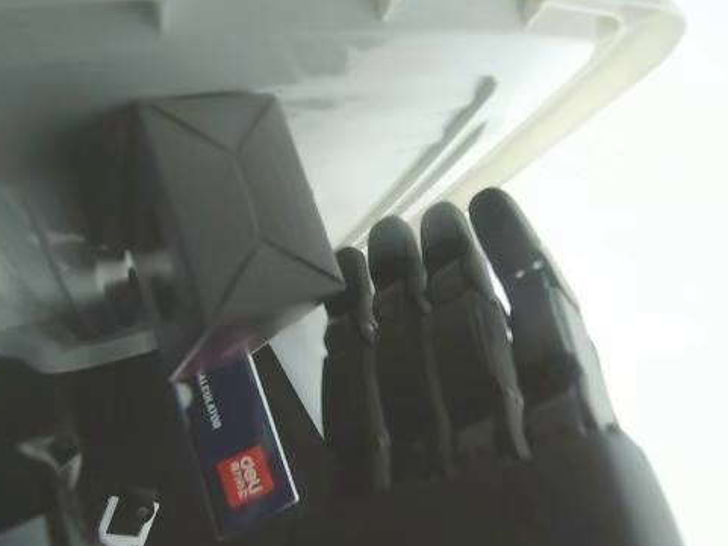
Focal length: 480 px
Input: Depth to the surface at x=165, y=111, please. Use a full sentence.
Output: Looking through the camera, the surface at x=165, y=111 is about 10.7 centimetres away.
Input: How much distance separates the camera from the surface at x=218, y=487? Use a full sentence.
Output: The estimated depth of the surface at x=218, y=487 from the camera is 22.4 centimetres.
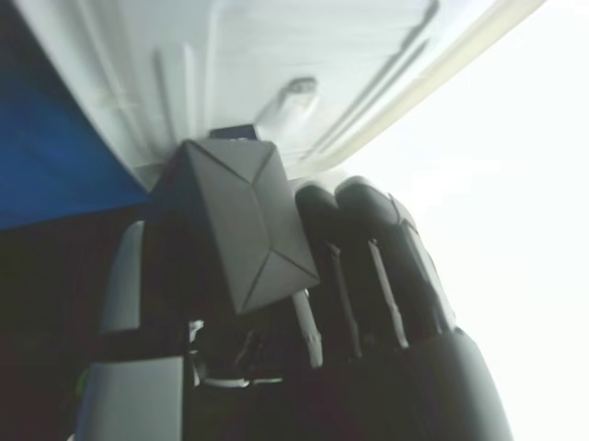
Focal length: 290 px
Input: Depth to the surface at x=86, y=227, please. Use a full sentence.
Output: Looking through the camera, the surface at x=86, y=227 is about 38.2 centimetres away.
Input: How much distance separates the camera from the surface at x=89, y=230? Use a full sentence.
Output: The estimated depth of the surface at x=89, y=230 from the camera is 38.3 centimetres.
